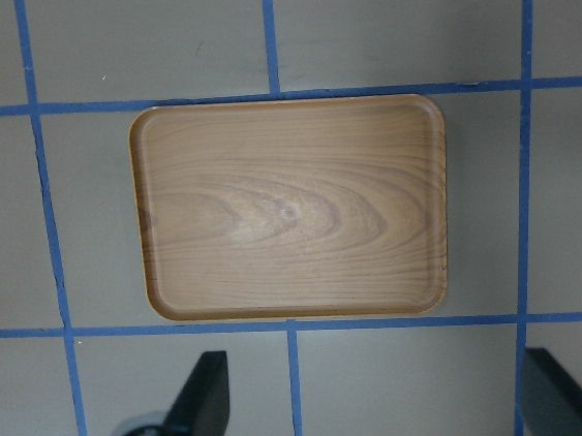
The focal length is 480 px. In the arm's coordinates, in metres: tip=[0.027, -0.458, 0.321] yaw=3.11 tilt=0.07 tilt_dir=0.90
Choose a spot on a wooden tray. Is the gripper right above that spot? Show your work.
Wooden tray: pixel (300, 208)
Going straight down, the gripper lands at: (358, 195)
Offset right in the image ≈ -0.060 m
Offset up in the image ≈ -0.012 m
Image right, in the arm's axes = (cos(yaw), sin(yaw)) = (cos(3.11), sin(3.11)) = (-1.000, 0.032)
Image up, in the arm's axes = (-sin(yaw), cos(yaw)) = (-0.032, -1.000)
Move = offset right × image right + offset up × image up = -0.060 × (-1.000, 0.032) + (-0.012) × (-0.032, -1.000) = (0.060, 0.010) m
Target = tip + move = (0.027, -0.458) + (0.060, 0.010) = (0.087, -0.448) m
Distance to move = √(0.060² + 0.010²) = 0.061 m
Lined up (within 0.02 m)? 0.061 ≥ 0.02, so no
